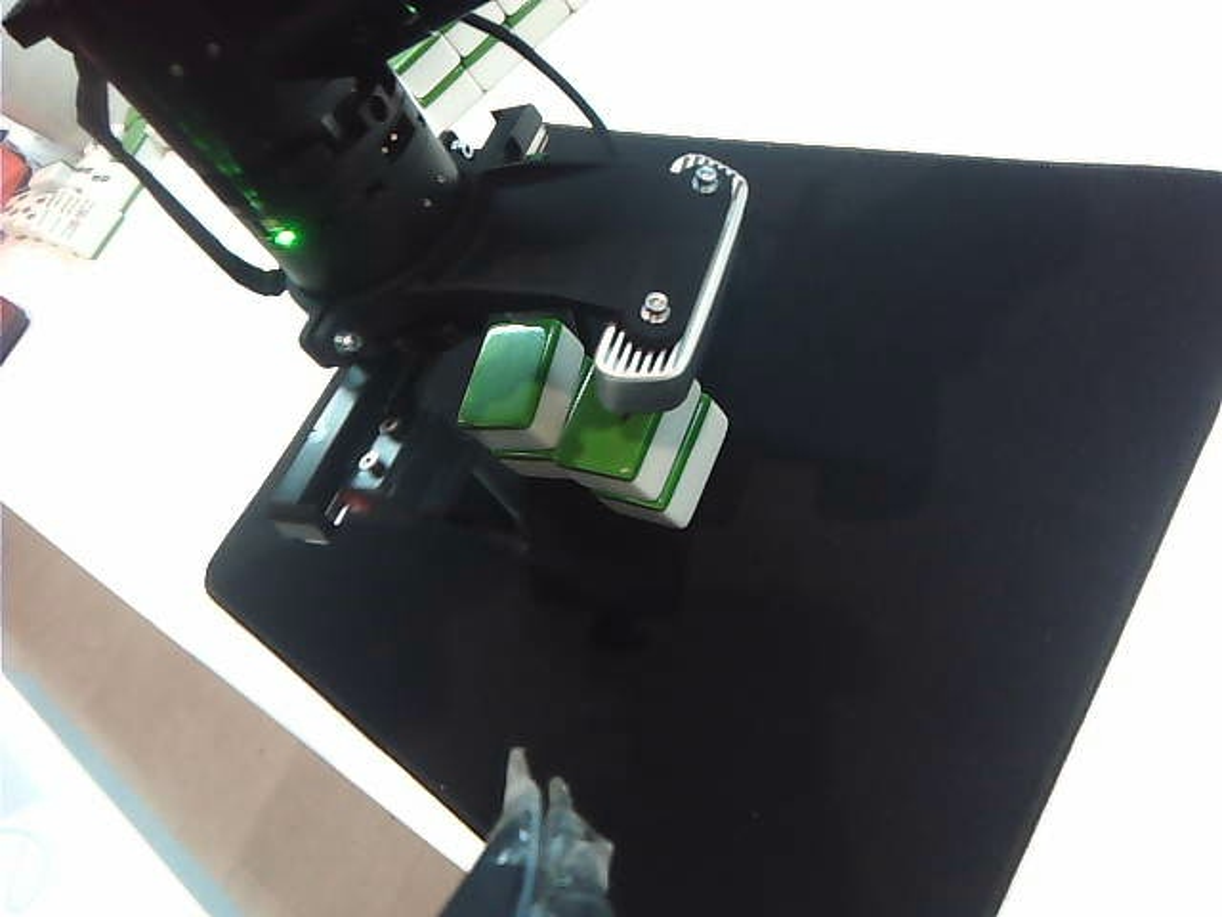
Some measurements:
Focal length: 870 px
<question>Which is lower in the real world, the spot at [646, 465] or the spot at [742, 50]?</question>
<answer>The spot at [742, 50]</answer>
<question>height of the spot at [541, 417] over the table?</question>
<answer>1.7 inches</answer>
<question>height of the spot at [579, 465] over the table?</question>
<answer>1.8 inches</answer>
